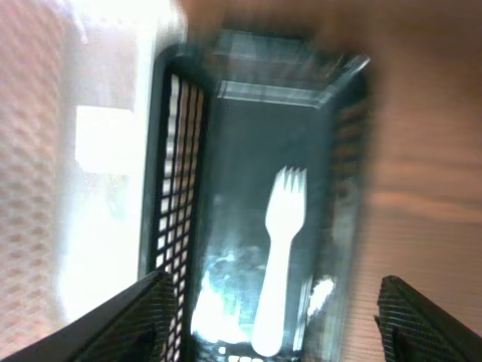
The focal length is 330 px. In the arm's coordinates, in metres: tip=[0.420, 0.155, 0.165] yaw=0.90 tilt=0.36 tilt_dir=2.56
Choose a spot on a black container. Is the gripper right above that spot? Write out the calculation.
Black container: at (260, 105)
Where the gripper would land: (282, 208)
Error right in the image ≈ -0.017 m
Error up in the image ≈ 0.083 m
Image right, in the arm's axes = (cos(yaw), sin(yaw)) = (cos(0.90), sin(0.90)) = (0.622, 0.783)
Image up, in the arm's axes = (-sin(yaw), cos(yaw)) = (-0.783, 0.622)
Move = error right × image right + error up × image up = -0.017 × (0.622, 0.783) + 0.083 × (-0.783, 0.622) = (-0.076, 0.038) m
Goal = tip + move = (0.420, 0.155) + (-0.076, 0.038) = (0.344, 0.193) m
Length of the move = √((-0.076)² + 0.038²) = 0.085 m
Lined up (within 0.02 m)? 0.085 ≥ 0.02, so no
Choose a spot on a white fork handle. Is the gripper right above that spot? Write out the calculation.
White fork handle: at (271, 308)
Where the gripper would land: (282, 208)
Error right in the image ≈ -0.008 m
Error up in the image ≈ -0.086 m
Image right, in the arm's axes = (cos(yaw), sin(yaw)) = (cos(0.90), sin(0.90)) = (0.622, 0.783)
Image up, in the arm's axes = (-sin(yaw), cos(yaw)) = (-0.783, 0.622)
Move = error right × image right + error up × image up = -0.008 × (0.622, 0.783) + (-0.086) × (-0.783, 0.622) = (0.062, -0.060) m
Goal = tip + move = (0.420, 0.155) + (0.062, -0.060) = (0.482, 0.095) m
Length of the move = √(0.062² + (-0.060)²) = 0.086 m
Lined up (within 0.02 m)? 0.086 ≥ 0.02, so no
